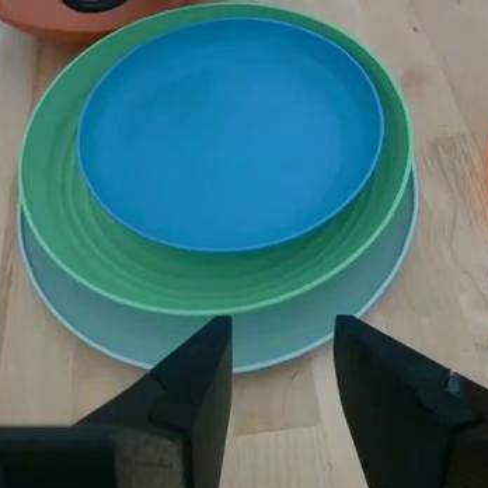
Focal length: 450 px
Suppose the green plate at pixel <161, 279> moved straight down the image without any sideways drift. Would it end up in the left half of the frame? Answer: yes
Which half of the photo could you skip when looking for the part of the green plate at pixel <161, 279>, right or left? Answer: right
